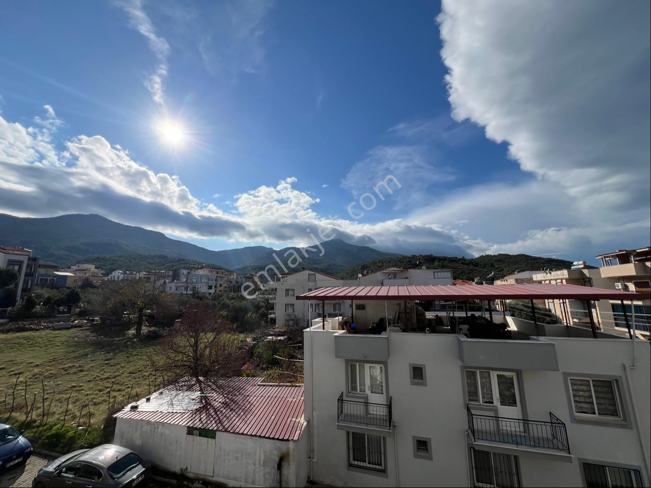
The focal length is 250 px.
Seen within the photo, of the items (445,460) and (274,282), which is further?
(274,282)

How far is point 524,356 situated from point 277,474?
26.7ft

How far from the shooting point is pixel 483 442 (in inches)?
267

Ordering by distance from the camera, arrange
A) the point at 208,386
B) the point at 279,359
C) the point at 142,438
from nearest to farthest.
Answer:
the point at 142,438, the point at 208,386, the point at 279,359

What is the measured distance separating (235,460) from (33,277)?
73727mm

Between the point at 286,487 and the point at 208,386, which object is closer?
the point at 286,487

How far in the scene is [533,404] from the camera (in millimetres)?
6979

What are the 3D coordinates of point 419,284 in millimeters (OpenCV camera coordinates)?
(13944, 6218, 36638)

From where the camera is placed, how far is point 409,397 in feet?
25.7

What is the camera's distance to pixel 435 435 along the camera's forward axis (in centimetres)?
750

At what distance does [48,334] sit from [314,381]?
4204 cm

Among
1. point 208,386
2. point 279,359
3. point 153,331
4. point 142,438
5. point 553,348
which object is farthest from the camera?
point 153,331

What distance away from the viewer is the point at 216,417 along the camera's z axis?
898 centimetres

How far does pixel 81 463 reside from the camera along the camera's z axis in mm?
7653

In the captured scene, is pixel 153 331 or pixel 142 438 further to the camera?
pixel 153 331

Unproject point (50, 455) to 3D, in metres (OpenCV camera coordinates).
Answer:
(-11.23, 8.68, 9.97)

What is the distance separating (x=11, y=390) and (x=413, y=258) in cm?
6191

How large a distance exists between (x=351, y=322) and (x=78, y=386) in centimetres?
2006

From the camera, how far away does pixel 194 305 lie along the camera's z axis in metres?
31.7

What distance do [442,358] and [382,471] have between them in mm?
4196

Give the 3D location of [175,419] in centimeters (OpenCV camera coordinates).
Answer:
(-553, 648, 899)

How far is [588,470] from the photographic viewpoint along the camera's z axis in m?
6.66

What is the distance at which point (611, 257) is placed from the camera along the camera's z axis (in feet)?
64.8
